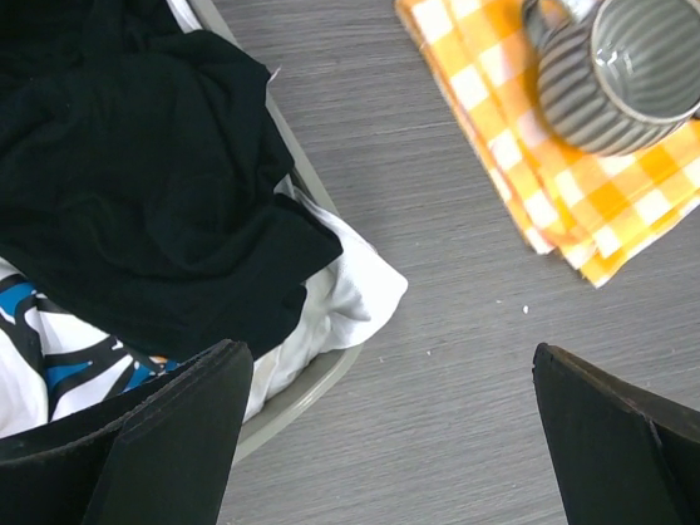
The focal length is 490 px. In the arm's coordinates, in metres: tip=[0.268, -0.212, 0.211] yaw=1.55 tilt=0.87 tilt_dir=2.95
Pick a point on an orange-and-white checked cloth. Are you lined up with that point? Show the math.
Orange-and-white checked cloth: pixel (600, 209)
Spot straight below the gripper: (347, 321)
Gap right in the image ≈ 0.190 m
Gap up in the image ≈ 0.075 m
Image right, in the arm's axes = (cos(yaw), sin(yaw)) = (cos(1.55), sin(1.55)) = (0.021, 1.000)
Image up, in the arm's axes = (-sin(yaw), cos(yaw)) = (-1.000, 0.021)
Move = gap right · image right + gap up · image up = 0.190 · (0.021, 1.000) + 0.075 · (-1.000, 0.021) = (-0.071, 0.192) m
New position = tip + move = (0.268, -0.212) + (-0.071, 0.192) = (0.197, -0.020) m
Distance to move = √((-0.071)² + 0.192²) = 0.205 m
Lined up (within 0.02 m)? 0.205 ≥ 0.02, so no
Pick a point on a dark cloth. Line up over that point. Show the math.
Dark cloth: pixel (146, 157)
Spot straight below the gripper: (347, 321)
Gap right in the image ≈ -0.105 m
Gap up in the image ≈ 0.087 m
Image right, in the arm's axes = (cos(yaw), sin(yaw)) = (cos(1.55), sin(1.55)) = (0.021, 1.000)
Image up, in the arm's axes = (-sin(yaw), cos(yaw)) = (-1.000, 0.021)
Move = gap right · image right + gap up · image up = -0.105 · (0.021, 1.000) + 0.087 · (-1.000, 0.021) = (-0.089, -0.103) m
New position = tip + move = (0.268, -0.212) + (-0.089, -0.103) = (0.179, -0.315) m
Distance to move = √((-0.089)² + (-0.103)²) = 0.136 m
Lined up already (within 0.02 m)? 0.136 ≥ 0.02, so no
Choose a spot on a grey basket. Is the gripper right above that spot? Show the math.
Grey basket: pixel (328, 368)
Spot straight below the gripper: (347, 321)
Gap right in the image ≈ -0.010 m
Gap up in the image ≈ -0.028 m
Image right, in the arm's axes = (cos(yaw), sin(yaw)) = (cos(1.55), sin(1.55)) = (0.021, 1.000)
Image up, in the arm's axes = (-sin(yaw), cos(yaw)) = (-1.000, 0.021)
Move = gap right · image right + gap up · image up = -0.010 · (0.021, 1.000) + (-0.028) · (-1.000, 0.021) = (0.028, -0.011) m
New position = tip + move = (0.268, -0.212) + (0.028, -0.011) = (0.296, -0.223) m
Distance to move = √(0.028² + (-0.011)²) = 0.030 m
Lined up (within 0.02 m)? 0.030 ≥ 0.02, so no
